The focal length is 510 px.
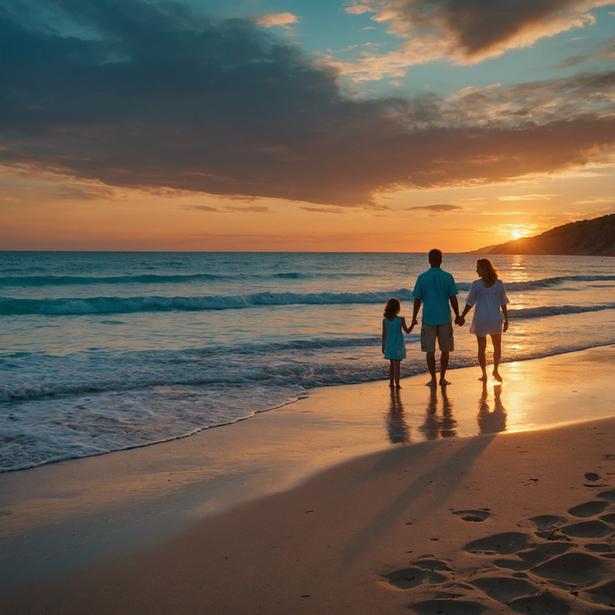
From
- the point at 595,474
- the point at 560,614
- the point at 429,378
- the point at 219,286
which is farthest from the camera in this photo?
the point at 219,286

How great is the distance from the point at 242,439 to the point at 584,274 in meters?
57.8

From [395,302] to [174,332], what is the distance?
819cm

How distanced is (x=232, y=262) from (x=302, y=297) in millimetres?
49552

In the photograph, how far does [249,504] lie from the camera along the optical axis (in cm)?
374

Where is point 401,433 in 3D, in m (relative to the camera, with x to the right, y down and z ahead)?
(1.03, 1.38, 5.57)

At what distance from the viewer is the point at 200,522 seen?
11.4 feet

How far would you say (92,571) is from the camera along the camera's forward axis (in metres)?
2.89

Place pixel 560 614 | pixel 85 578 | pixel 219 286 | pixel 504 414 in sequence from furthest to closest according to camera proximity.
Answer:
1. pixel 219 286
2. pixel 504 414
3. pixel 85 578
4. pixel 560 614

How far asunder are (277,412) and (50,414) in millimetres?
2923

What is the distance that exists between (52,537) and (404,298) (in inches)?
1168

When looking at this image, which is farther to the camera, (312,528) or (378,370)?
(378,370)

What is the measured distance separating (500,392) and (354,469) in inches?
158

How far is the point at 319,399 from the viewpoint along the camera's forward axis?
24.3 ft

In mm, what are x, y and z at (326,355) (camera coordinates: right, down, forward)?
(415, 1032, 10977)

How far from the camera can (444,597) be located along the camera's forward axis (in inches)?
94.1

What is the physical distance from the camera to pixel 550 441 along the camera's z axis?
4.80m

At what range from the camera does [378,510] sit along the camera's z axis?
11.5ft

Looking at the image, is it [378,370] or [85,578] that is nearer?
[85,578]

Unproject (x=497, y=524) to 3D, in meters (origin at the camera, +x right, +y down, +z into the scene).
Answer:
(1.16, 1.33, 3.10)

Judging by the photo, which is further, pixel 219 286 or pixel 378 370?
pixel 219 286

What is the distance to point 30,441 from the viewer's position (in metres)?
5.41

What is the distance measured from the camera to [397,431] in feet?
18.5
